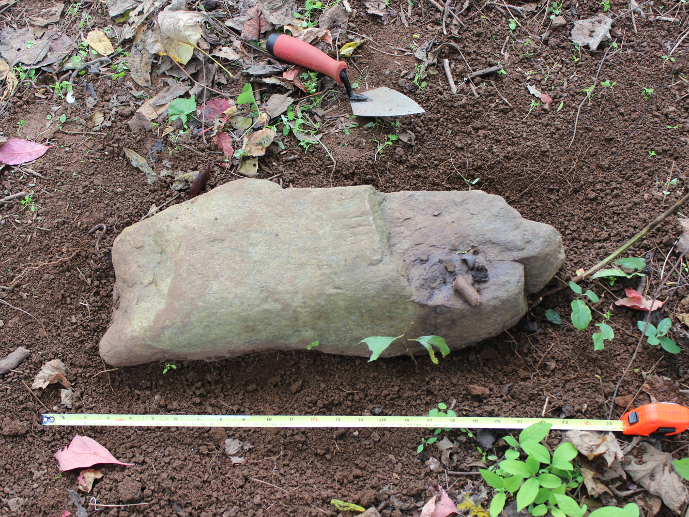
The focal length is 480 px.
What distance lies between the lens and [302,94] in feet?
9.63

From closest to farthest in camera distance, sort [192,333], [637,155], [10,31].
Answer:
[192,333]
[637,155]
[10,31]

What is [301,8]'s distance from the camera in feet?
10.2

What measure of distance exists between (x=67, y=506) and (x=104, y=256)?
3.94 feet

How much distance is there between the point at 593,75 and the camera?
286cm

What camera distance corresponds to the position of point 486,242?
213 cm

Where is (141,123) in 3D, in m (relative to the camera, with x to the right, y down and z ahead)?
(-1.20, -0.80, 2.84)

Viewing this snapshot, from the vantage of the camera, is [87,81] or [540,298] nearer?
[540,298]

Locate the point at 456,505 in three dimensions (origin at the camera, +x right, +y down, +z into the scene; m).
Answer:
(0.47, 1.03, 2.01)

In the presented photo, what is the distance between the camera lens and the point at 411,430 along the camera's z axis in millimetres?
2177

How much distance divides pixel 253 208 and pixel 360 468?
126cm

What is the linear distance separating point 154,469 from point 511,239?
1.88 meters

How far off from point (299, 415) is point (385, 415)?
0.40m

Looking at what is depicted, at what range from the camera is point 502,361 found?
2.28m

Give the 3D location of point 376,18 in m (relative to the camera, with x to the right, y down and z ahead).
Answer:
(0.20, -1.55, 3.11)

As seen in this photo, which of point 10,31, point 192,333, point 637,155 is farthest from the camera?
point 10,31

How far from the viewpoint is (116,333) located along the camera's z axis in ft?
7.35

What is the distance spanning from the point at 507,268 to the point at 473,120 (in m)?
1.10

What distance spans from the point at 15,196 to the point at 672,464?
3474 millimetres

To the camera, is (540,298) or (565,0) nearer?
(540,298)

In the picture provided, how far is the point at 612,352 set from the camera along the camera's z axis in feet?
7.34

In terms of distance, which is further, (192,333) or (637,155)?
(637,155)

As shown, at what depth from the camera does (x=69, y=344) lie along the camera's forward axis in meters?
2.41
